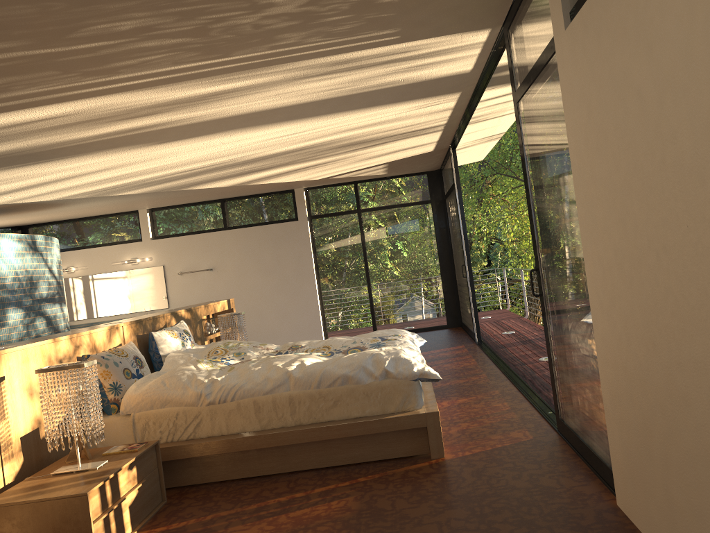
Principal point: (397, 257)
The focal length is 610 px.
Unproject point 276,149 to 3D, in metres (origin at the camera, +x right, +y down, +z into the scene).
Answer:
(-1.02, -0.91, 5.16)

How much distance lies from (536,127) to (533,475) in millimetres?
1792

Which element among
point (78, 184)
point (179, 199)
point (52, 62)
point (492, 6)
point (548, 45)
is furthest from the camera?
point (179, 199)

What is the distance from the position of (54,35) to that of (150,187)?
2.99 m

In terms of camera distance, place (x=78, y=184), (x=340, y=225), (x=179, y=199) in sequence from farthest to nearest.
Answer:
(x=340, y=225), (x=179, y=199), (x=78, y=184)

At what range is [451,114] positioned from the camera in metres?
5.81

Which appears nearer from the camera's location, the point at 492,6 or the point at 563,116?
the point at 563,116

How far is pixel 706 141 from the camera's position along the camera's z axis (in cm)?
149

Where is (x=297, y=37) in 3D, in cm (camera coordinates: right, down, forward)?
(-49, -107, 299)

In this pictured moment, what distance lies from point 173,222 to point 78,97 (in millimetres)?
6992

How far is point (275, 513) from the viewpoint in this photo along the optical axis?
3.01 meters

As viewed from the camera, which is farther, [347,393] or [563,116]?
[347,393]

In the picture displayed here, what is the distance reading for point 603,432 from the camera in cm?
278

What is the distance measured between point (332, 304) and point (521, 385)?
5.05 m

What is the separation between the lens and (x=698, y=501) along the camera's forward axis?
5.92 ft

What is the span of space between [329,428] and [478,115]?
3883mm

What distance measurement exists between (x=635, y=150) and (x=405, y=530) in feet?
5.94

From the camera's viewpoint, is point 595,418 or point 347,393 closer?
point 595,418

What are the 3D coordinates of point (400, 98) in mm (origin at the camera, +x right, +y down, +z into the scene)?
(21, -1216, 4708)

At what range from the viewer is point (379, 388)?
361 centimetres

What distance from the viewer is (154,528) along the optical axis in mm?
3027

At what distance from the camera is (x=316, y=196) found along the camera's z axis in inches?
380

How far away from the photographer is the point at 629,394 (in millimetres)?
2277
